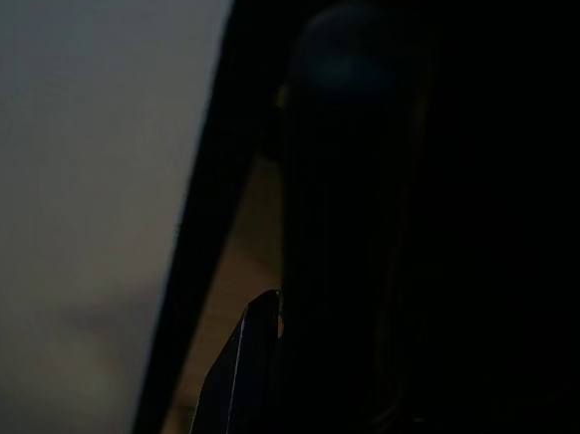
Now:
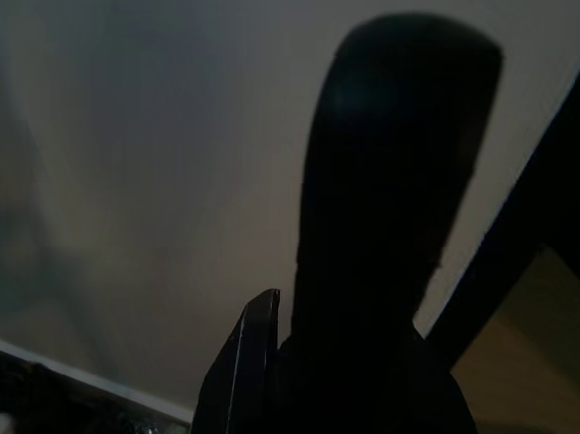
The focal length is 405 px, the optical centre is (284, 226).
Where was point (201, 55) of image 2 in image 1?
out of view
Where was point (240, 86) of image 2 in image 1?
out of view
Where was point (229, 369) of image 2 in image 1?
on the gripper
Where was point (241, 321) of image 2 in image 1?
on the gripper
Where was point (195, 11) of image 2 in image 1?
out of view
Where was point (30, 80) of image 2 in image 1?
out of view
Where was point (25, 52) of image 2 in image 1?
out of view
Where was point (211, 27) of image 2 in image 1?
out of view
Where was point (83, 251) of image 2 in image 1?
out of view
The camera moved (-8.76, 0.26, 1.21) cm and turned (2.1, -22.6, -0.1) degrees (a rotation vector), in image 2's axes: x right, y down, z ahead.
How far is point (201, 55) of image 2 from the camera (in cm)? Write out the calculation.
Match in image 1: out of view, so can't triangulate
Depth by eye ~ 26.6 cm
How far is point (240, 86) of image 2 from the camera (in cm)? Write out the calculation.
Match in image 1: out of view, so can't triangulate
Depth by eye ~ 26.8 cm
